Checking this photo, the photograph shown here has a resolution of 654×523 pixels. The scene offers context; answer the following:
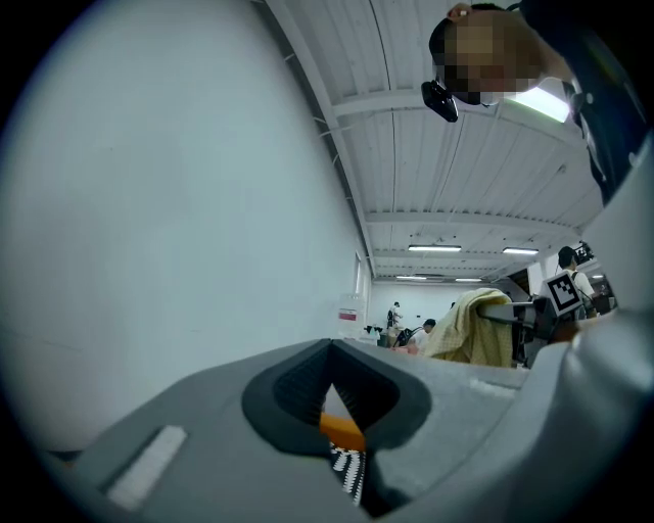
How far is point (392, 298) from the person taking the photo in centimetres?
475.1

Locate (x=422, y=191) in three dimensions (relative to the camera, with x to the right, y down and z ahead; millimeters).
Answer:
(1365, -1020, 1914)

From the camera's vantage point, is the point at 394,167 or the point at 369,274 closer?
the point at 394,167

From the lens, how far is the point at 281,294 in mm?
799

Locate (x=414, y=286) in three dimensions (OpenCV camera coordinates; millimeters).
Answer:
(2818, 807, 4626)

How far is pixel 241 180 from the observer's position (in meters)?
0.535

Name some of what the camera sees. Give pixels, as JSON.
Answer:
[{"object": "cloth", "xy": [475, 327]}]

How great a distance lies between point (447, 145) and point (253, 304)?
7.284 ft

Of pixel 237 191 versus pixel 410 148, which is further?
pixel 410 148

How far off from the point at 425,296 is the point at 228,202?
18.043 ft

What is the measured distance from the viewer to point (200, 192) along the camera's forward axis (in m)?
0.385

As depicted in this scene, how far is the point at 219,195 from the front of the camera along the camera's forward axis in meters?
0.451

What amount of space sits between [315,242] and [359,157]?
1266mm

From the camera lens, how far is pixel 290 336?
2.831ft

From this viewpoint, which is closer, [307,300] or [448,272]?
[307,300]

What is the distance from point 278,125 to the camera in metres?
0.698

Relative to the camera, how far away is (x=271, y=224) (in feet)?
2.372

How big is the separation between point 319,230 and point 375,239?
2571 mm
